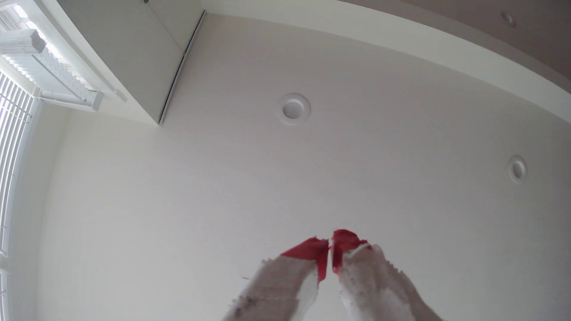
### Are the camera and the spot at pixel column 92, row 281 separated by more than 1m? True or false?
false

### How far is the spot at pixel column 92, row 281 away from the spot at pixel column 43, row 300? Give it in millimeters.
180mm

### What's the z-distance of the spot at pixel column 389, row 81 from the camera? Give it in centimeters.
64.4cm

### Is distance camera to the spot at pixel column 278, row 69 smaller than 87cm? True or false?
true

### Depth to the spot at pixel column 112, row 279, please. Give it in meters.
0.554m

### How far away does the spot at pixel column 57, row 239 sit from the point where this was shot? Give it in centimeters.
56.3cm

